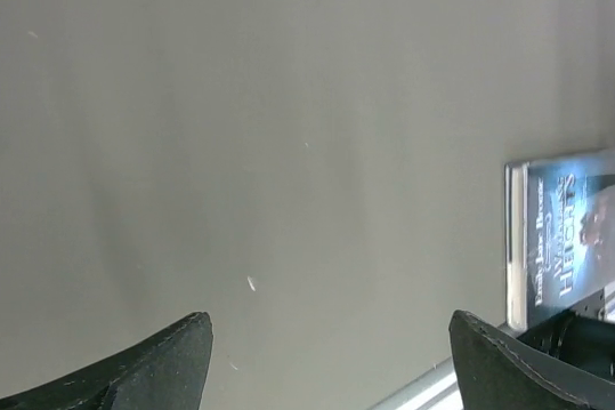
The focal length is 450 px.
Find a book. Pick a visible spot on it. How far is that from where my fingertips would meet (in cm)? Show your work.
Where the fingertips would meet: pixel (329, 322), depth ≈ 14.9 cm
Book: pixel (565, 201), depth ≈ 42.8 cm
Ahead = object depth - fingertip depth = 42.8 - 14.9 = 27.9 cm
Right of the fingertips ≈ 23.0 cm
Down from the fingertips ≈ -8.0 cm
Straight-line distance = √(ahead² + right² + down²) = √(27.9² + 23.0² + (-8.0)²) = 37.0 cm
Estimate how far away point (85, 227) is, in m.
0.20
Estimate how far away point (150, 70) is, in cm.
20.6
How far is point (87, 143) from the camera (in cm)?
19.4
